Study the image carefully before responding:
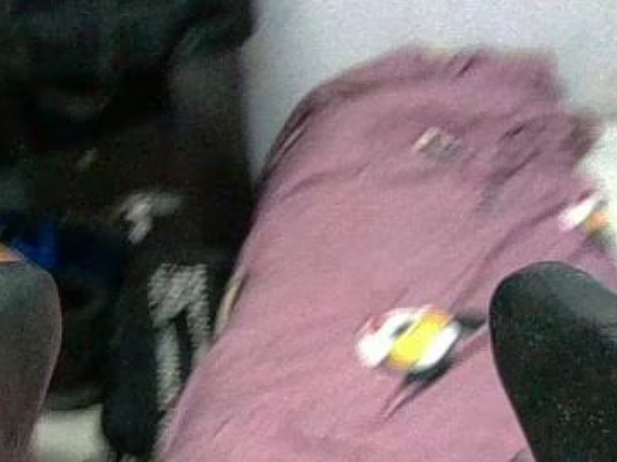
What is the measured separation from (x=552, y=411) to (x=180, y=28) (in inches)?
36.04

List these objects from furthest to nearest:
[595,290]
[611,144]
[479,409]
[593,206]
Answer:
1. [611,144]
2. [593,206]
3. [479,409]
4. [595,290]

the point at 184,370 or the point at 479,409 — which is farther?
the point at 184,370

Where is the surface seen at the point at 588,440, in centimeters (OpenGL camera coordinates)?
(3.1, -2.4, -8.1)

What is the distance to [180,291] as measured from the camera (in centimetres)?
109.7

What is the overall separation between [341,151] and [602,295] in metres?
0.985

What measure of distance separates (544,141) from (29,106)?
0.770 metres

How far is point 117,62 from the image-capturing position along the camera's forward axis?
3.077 ft

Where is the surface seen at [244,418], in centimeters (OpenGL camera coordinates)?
(-6.1, -17.6, -64.2)

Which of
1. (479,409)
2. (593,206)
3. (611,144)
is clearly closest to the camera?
(479,409)

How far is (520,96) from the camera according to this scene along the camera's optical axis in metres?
1.141

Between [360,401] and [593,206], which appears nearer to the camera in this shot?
[360,401]

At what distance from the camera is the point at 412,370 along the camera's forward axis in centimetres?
67.9

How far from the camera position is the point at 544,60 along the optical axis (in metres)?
1.215

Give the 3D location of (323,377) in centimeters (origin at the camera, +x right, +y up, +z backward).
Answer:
(1.3, -14.5, -68.4)

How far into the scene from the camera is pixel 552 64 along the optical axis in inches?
48.83

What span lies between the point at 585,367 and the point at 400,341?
64.6cm

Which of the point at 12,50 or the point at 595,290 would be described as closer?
the point at 595,290

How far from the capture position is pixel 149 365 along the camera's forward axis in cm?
110.1

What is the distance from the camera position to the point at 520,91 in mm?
1149

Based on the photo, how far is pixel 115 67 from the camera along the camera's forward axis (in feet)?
3.090

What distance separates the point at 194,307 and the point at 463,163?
0.462 meters

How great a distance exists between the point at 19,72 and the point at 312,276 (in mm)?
522
